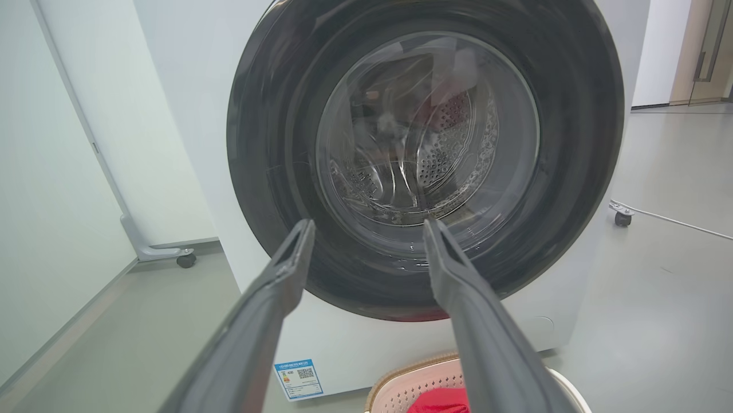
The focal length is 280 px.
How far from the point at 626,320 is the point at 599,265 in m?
0.21

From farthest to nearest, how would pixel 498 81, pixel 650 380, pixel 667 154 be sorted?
pixel 667 154 > pixel 650 380 > pixel 498 81

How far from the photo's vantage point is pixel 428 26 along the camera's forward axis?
27.3cm

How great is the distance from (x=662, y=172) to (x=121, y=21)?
2.21m

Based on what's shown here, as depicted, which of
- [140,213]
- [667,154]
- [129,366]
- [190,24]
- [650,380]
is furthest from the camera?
[667,154]

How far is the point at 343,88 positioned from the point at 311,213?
5.94 inches

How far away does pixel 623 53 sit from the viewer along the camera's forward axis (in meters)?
0.31

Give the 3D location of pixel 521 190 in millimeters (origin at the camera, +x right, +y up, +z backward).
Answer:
(222, 41, -394)

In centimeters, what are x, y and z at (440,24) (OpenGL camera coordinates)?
(7.4, 19.5, -27.3)

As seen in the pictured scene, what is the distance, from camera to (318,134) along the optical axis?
12.58 inches

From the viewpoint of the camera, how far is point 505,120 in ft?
1.17

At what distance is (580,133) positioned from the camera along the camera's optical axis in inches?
13.36

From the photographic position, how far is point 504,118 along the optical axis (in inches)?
13.96

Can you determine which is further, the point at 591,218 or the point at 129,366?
the point at 129,366

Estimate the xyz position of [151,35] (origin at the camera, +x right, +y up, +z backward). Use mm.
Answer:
(-209, 180, -259)

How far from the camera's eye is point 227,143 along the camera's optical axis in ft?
0.96

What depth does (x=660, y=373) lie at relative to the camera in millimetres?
528

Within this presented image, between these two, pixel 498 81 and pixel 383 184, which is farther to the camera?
pixel 383 184

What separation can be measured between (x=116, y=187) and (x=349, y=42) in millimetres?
1021

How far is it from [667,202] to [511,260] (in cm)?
120.7

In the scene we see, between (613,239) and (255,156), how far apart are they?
1.14 metres

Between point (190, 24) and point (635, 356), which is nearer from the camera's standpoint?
point (190, 24)

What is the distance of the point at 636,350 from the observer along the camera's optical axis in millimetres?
579
